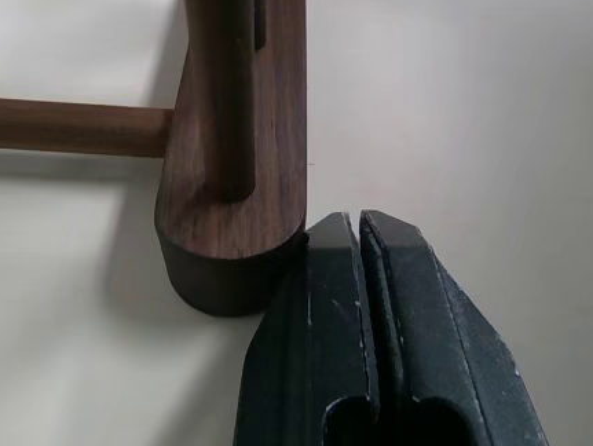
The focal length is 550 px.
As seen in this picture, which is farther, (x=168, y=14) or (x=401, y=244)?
(x=168, y=14)

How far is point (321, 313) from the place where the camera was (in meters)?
0.07

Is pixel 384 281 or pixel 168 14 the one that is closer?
pixel 384 281

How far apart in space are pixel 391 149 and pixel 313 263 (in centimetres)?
5.4

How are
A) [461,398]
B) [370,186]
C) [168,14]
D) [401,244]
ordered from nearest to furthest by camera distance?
[461,398]
[401,244]
[370,186]
[168,14]

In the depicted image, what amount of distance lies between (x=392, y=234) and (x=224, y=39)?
0.136 feet

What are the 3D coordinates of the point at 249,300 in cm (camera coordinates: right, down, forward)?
(-0.8, 1.2, 8.9)

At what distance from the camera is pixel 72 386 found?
0.09m

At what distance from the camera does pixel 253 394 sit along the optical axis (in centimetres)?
6.3

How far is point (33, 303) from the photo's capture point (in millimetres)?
96

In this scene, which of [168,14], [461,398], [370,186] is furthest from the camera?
[168,14]

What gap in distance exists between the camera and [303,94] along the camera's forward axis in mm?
99

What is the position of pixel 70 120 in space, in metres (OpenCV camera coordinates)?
(-0.042, -0.019, 0.100)

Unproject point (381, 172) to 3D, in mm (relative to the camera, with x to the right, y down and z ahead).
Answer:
(19, -11, 120)

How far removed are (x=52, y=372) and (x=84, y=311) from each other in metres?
0.01

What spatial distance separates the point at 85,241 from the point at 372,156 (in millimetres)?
63

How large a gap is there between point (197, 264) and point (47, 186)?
0.05 metres

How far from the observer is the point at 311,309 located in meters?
0.07

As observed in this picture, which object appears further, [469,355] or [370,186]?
[370,186]

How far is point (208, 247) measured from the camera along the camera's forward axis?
0.255 ft

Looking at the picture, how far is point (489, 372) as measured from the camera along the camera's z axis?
0.06m

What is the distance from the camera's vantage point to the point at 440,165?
0.402 ft
